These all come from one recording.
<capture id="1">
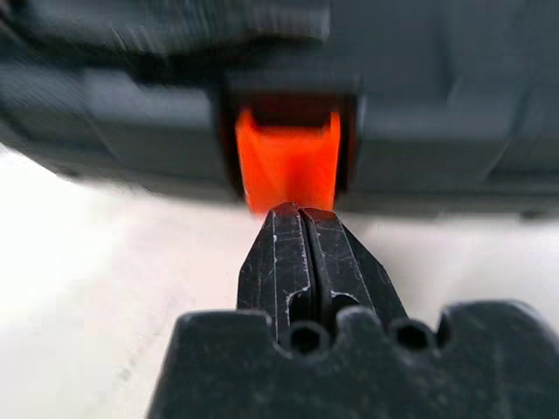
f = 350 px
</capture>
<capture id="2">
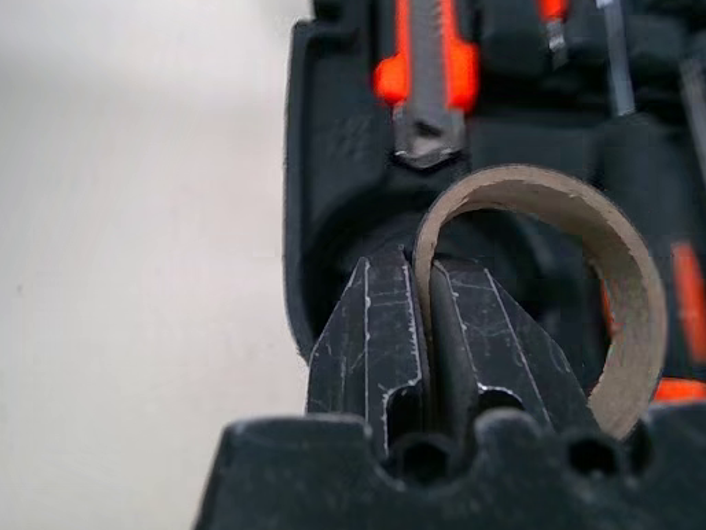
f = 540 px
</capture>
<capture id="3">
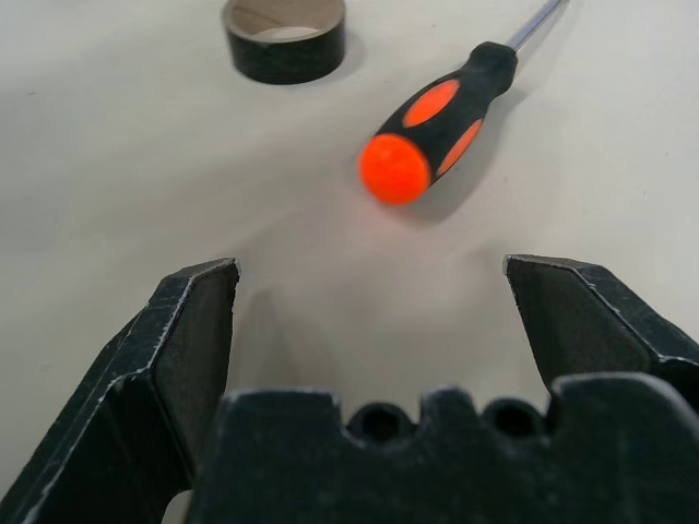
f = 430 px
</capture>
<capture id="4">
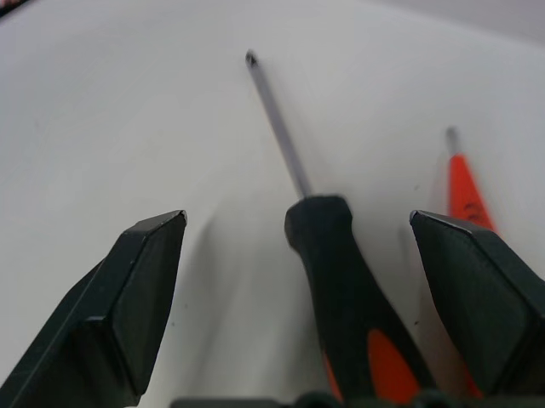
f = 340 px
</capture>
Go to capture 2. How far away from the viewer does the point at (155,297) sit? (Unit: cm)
15.0 centimetres.
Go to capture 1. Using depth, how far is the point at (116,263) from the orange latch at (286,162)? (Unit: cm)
8.5 centimetres.
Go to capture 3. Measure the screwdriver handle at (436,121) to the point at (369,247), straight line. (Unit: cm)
4.2 centimetres.
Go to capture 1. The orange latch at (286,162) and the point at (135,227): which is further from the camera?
The point at (135,227).
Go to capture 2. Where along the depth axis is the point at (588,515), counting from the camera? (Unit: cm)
4.9 centimetres.
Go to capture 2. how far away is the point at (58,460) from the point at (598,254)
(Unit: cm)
13.9 centimetres.
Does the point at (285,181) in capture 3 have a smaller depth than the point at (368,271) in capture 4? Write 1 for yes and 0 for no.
0
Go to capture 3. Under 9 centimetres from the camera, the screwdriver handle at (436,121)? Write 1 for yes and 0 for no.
0
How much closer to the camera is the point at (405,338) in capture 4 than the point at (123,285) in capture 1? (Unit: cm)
4.2 centimetres.
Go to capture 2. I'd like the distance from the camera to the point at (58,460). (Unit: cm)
13.5 centimetres.
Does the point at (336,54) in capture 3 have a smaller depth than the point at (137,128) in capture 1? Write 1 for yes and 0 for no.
0
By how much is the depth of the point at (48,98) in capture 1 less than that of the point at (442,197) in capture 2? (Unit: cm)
2.9 centimetres.
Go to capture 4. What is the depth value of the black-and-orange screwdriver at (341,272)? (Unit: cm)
10.3 centimetres.
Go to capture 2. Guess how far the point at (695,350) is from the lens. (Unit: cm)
12.7 centimetres.
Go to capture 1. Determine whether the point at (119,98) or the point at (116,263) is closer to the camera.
The point at (119,98).
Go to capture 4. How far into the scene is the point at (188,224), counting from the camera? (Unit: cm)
12.4 centimetres.
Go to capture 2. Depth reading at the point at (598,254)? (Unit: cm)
12.3 centimetres.
